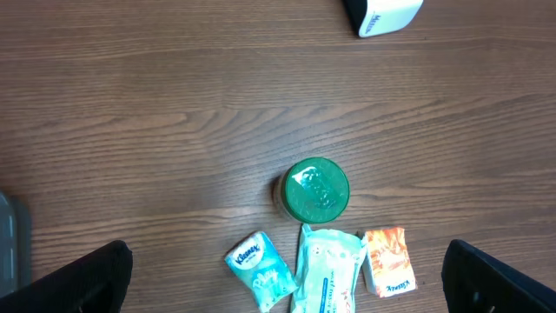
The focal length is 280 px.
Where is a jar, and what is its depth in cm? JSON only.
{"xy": [311, 188], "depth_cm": 27.3}
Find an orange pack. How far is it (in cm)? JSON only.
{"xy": [388, 275], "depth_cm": 32.4}
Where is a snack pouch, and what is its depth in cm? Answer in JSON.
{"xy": [331, 257], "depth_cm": 32.2}
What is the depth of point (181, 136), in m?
0.349
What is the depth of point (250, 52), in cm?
38.4
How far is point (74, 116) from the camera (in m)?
0.335
